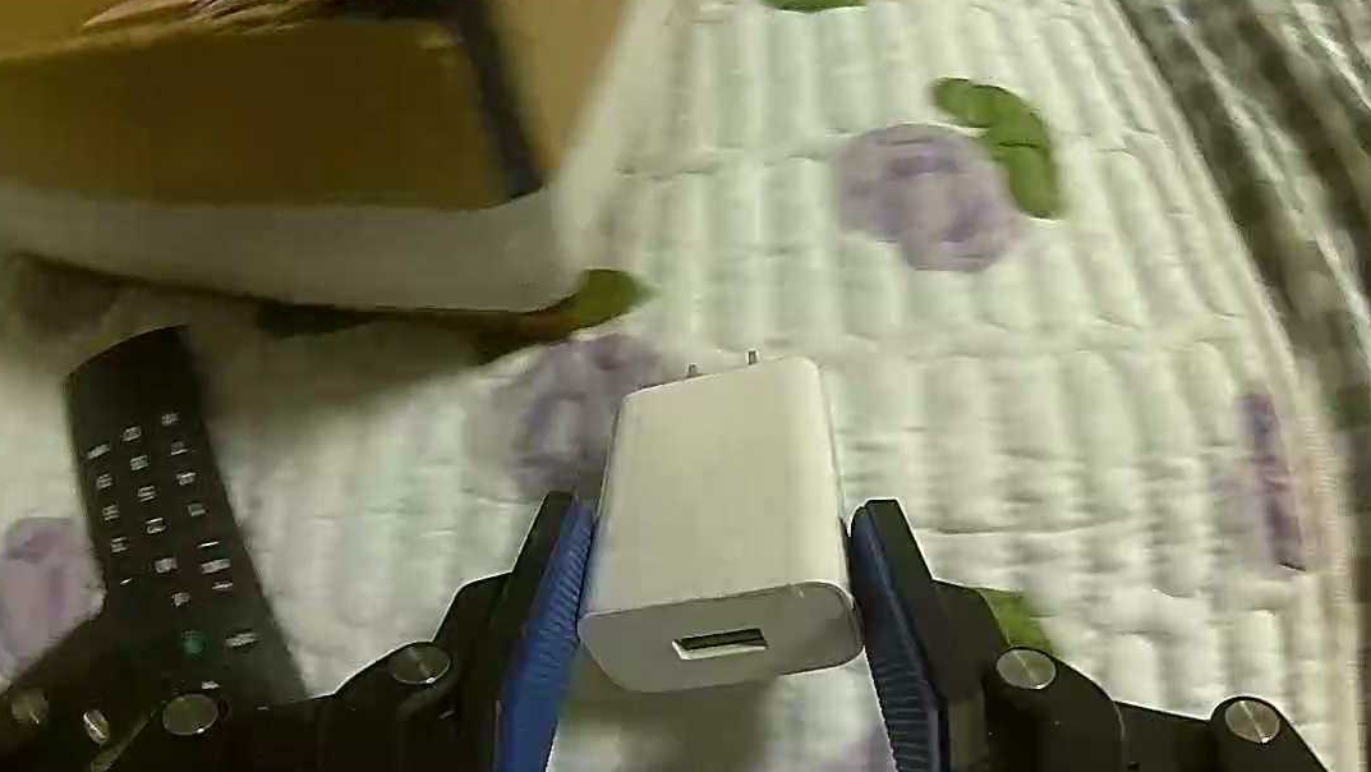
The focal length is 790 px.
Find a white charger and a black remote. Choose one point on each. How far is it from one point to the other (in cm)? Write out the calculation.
White charger: pixel (725, 528), depth ≈ 10.9 cm
Black remote: pixel (169, 515), depth ≈ 14.9 cm
Difference across the image ≈ 13.3 cm
Depth difference = 14.9 − 10.9 = 4.0 cm
Total distance = √(difference across the image² + depth difference²) = √(13.3² + 4.0²) = 13.9 cm
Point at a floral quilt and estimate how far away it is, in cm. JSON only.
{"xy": [1044, 375], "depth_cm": 16.1}
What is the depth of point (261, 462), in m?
0.172
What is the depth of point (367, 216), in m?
0.144
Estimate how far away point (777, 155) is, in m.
0.206
